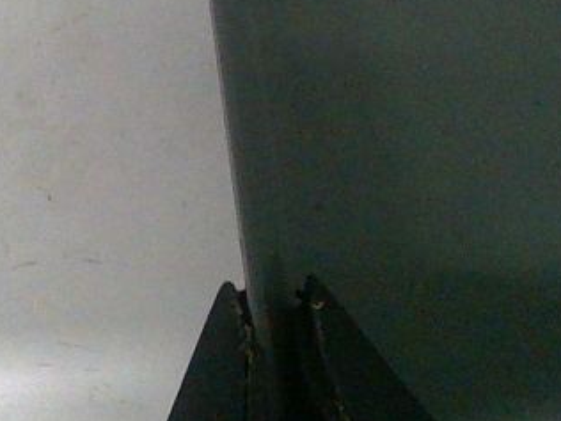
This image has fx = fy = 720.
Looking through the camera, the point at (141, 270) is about 173 mm away.
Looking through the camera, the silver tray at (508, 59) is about 136 mm away.
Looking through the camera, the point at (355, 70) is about 132 mm away.
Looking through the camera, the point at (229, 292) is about 91 mm away.
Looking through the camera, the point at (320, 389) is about 83 mm away.
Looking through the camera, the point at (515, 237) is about 118 mm away.
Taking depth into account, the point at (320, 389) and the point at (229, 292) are 17 mm apart.
